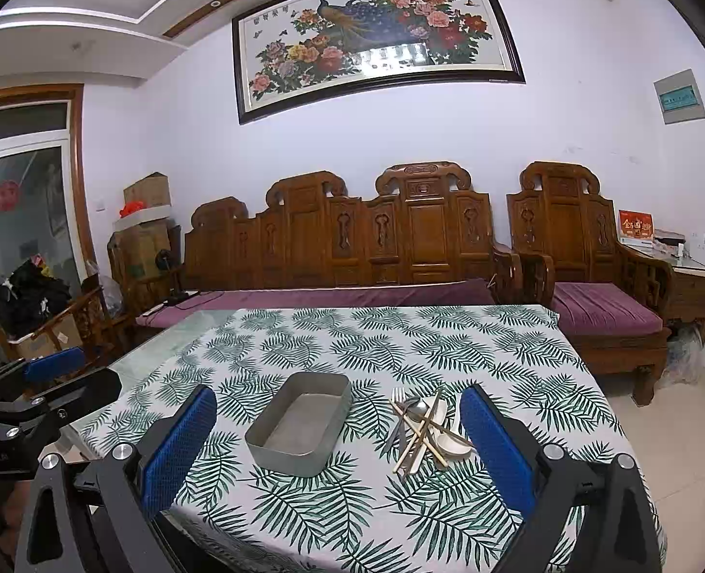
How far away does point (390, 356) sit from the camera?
68.8 centimetres

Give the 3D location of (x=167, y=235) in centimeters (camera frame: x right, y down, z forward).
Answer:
(-144.4, -42.5, 200.1)

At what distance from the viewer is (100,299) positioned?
3.644 feet

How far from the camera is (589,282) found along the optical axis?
4.107ft

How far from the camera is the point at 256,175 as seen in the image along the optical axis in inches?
71.58

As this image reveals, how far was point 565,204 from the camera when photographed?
1287mm

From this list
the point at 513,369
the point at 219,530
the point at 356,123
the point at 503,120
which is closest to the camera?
the point at 219,530

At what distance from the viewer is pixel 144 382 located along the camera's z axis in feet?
2.119

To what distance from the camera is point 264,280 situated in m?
1.854

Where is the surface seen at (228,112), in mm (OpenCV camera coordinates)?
(-858, -1250, 1733)

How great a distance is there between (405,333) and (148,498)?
769 mm

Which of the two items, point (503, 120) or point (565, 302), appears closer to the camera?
point (565, 302)

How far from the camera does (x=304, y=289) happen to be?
5.611 feet

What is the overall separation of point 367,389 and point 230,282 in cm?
163.5

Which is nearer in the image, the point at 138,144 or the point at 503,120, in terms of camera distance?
the point at 503,120

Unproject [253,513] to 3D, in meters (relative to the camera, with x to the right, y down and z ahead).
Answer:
(-0.132, 0.306, 0.302)

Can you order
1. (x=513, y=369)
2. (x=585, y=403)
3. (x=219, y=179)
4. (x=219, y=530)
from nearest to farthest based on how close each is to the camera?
(x=219, y=530)
(x=585, y=403)
(x=513, y=369)
(x=219, y=179)

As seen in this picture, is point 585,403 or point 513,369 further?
point 513,369

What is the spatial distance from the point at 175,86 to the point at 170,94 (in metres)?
0.095

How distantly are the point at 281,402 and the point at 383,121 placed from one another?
1.562 meters

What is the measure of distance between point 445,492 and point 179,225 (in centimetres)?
250.5

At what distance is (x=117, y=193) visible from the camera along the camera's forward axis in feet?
6.128

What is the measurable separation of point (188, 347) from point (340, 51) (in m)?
1.807
